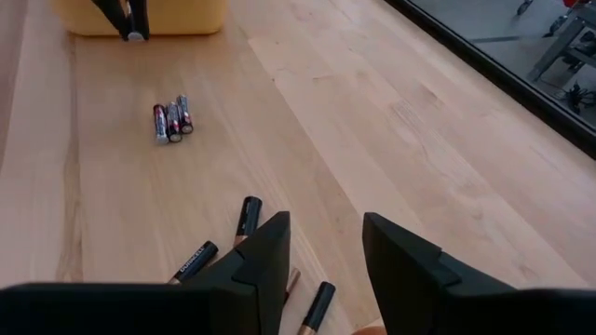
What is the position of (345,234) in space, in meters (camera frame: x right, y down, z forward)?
(0.034, 0.047, 0.223)

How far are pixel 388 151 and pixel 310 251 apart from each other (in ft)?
0.437

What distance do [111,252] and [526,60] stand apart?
314.0cm

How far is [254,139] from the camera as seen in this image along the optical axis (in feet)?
0.893

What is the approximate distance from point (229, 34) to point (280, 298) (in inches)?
14.78

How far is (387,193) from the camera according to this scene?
25.5 centimetres

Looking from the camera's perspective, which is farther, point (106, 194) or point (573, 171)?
point (573, 171)

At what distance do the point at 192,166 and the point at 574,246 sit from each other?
1.046ft

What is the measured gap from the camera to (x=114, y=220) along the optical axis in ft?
0.665

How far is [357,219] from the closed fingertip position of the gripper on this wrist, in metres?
0.130

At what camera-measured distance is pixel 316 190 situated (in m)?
0.245

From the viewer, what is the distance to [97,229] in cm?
19.7

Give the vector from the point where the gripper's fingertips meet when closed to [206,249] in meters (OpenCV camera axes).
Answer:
(-0.070, 0.032, 0.083)

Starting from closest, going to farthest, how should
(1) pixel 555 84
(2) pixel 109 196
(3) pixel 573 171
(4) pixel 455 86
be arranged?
(2) pixel 109 196, (3) pixel 573 171, (4) pixel 455 86, (1) pixel 555 84

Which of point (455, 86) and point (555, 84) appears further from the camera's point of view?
point (555, 84)

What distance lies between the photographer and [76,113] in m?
0.260

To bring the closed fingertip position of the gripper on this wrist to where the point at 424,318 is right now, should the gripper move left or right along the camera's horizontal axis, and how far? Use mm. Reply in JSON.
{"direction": "right", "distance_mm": 16}

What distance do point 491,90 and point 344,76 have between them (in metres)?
0.200

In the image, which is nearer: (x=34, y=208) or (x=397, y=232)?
(x=397, y=232)

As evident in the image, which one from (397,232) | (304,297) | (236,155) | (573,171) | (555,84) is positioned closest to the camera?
(397,232)

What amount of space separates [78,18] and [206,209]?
0.835 ft

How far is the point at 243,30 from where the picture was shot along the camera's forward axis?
39.8 cm

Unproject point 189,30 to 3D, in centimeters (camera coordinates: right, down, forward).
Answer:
(-12.9, -16.4, 35.1)

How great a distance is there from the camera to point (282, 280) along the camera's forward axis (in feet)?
0.279

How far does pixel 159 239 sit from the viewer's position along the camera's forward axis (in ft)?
0.653

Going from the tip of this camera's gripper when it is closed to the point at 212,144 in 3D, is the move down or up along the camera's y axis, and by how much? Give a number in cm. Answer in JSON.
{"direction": "up", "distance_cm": 4.1}

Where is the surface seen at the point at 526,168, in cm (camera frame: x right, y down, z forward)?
(22.8, -0.2, 30.2)
